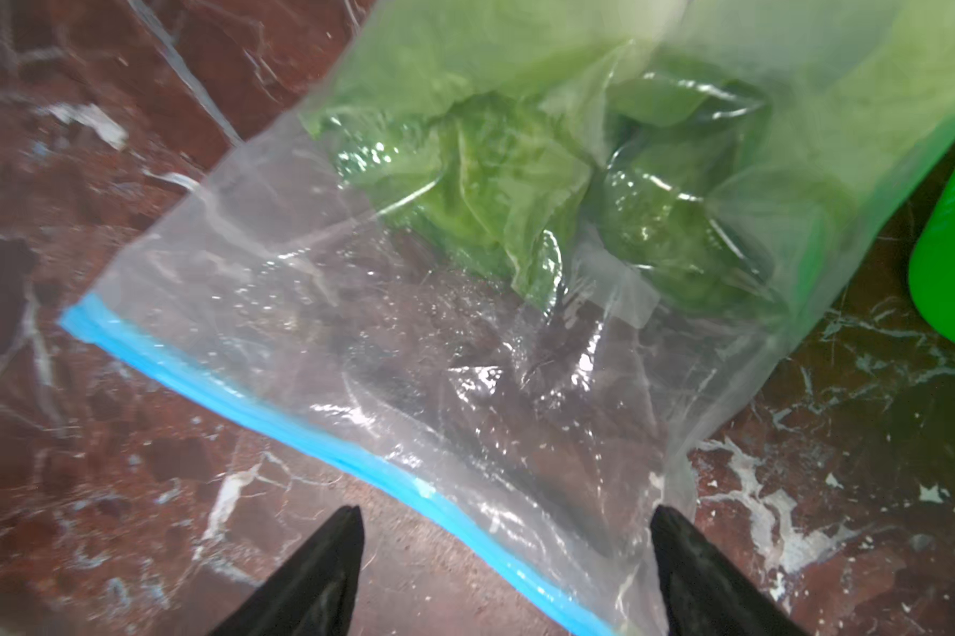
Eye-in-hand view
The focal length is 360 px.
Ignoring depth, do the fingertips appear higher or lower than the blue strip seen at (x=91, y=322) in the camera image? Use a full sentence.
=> In the camera image, the fingertips appear lower than the blue strip seen at (x=91, y=322).
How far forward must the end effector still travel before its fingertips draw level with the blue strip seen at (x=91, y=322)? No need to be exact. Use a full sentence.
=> Projected onto the approach axis, the distance from the fingertips to the blue strip seen at (x=91, y=322) comes to 4 in.
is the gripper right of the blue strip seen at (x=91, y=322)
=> Yes.
